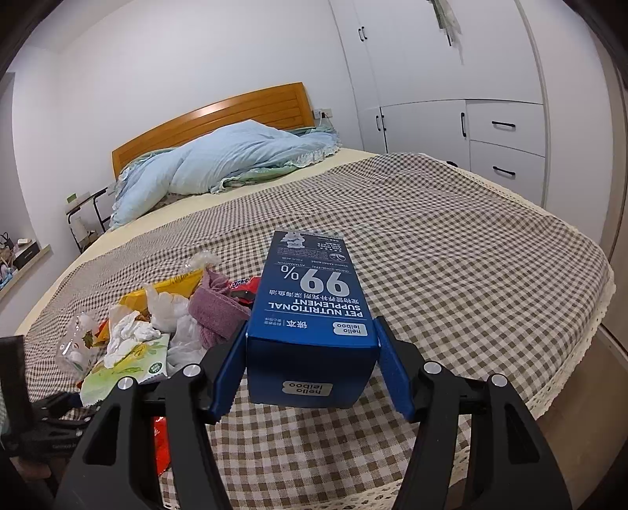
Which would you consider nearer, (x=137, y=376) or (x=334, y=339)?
(x=334, y=339)

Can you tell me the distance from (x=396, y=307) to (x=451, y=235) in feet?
0.575

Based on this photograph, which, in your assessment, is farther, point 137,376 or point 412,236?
point 412,236

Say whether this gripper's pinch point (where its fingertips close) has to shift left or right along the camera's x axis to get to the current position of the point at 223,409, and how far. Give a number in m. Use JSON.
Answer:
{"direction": "left", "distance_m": 0.031}

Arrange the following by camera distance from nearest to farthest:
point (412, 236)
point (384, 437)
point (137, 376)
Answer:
point (384, 437) → point (137, 376) → point (412, 236)

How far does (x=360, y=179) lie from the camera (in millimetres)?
678

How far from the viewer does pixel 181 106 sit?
1480 millimetres

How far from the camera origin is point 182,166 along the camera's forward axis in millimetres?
1127

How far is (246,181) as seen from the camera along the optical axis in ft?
3.319

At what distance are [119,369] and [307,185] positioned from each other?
678 millimetres

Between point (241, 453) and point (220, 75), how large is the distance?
2229 mm

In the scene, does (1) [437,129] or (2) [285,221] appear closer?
(2) [285,221]

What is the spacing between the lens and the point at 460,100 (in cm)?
79.2

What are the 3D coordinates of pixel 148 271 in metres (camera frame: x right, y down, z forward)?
(-0.363, 0.025, 0.448)

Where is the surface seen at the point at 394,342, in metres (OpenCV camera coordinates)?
(0.034, 0.035, 0.094)

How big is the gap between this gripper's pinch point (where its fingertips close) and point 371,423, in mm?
94

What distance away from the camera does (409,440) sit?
12.4cm

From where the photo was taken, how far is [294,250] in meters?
0.167

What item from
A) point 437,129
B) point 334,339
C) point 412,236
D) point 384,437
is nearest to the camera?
point 334,339

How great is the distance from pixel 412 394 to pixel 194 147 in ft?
4.653

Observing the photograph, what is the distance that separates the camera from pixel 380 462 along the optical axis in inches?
4.57

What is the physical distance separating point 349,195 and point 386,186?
0.108 m

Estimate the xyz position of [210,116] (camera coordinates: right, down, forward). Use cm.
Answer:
(-80.2, -113.5, 154.4)

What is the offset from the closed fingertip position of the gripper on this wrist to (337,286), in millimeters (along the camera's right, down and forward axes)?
(13, -21, 6)

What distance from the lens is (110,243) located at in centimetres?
87.4

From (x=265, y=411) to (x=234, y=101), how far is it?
203.2 cm

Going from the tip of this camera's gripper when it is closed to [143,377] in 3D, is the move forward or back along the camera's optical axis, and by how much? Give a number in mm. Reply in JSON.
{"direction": "forward", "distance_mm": 28}
